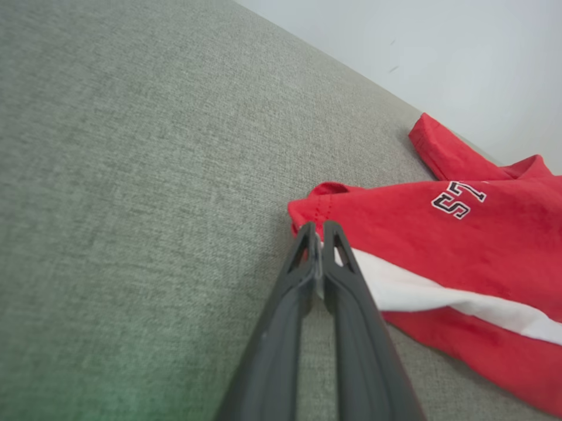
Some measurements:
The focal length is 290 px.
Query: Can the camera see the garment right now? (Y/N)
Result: Y.
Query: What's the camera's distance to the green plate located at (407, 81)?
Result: I can't spot any green plate.
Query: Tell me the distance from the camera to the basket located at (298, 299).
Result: I'd need a view that shows the basket, and this one doesn't.
